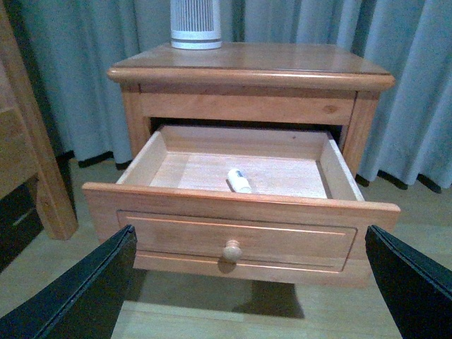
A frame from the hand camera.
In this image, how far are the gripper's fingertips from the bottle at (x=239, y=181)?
0.346 m
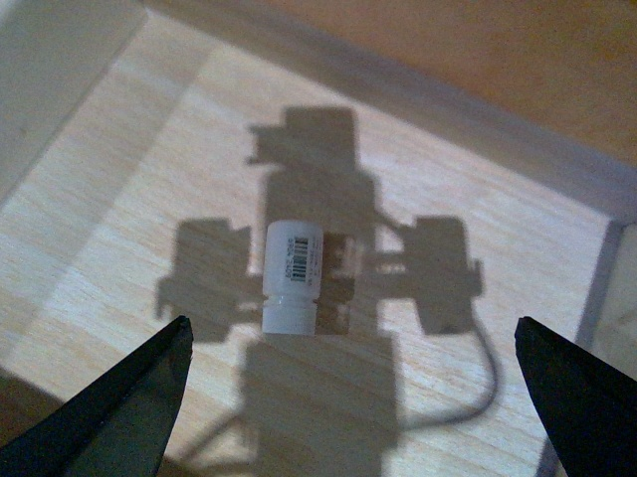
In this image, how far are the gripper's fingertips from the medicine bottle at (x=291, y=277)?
0.098 m
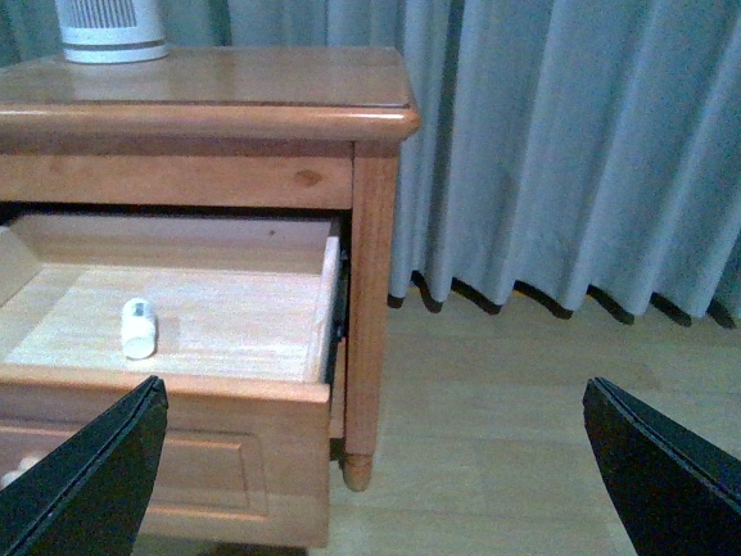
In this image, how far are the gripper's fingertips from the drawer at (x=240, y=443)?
0.226 m
